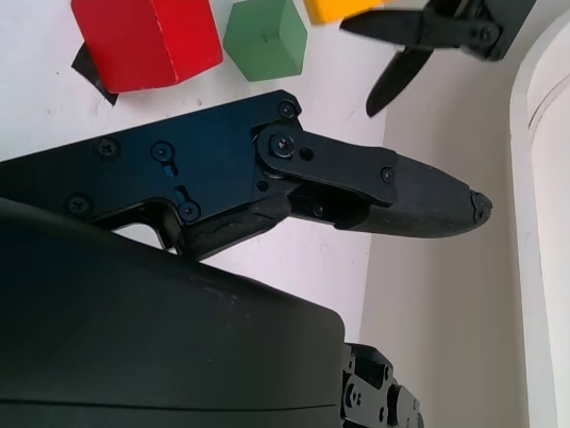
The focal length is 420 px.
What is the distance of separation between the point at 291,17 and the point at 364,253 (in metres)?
0.43

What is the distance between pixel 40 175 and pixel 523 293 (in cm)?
56.6

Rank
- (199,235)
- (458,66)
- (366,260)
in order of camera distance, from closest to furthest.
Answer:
1. (199,235)
2. (366,260)
3. (458,66)

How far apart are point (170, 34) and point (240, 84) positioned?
0.16m

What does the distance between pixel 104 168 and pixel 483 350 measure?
2.056ft

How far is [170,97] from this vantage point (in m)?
0.28

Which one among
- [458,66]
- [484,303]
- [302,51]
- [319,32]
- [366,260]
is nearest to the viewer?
[302,51]

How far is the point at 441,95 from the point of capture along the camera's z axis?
0.81 m

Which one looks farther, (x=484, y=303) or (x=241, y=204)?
(x=484, y=303)

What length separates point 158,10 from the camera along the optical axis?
0.628 feet

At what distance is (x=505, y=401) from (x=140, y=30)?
1.991 feet

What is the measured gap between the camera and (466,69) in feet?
2.67

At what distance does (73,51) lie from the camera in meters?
0.21

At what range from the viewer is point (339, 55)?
1.921 feet

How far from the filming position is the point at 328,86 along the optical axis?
540 millimetres

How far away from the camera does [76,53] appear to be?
0.21 metres

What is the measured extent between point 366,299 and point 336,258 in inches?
6.21

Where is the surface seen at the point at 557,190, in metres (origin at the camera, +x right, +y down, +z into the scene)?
(0.435, -0.038, 0.635)

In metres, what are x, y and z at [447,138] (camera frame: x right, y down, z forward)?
(0.304, -0.140, 0.762)

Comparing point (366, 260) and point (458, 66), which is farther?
point (458, 66)

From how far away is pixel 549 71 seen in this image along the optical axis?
674 mm

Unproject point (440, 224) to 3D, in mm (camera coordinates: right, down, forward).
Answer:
(40, 3, 104)

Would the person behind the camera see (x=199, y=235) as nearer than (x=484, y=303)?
Yes
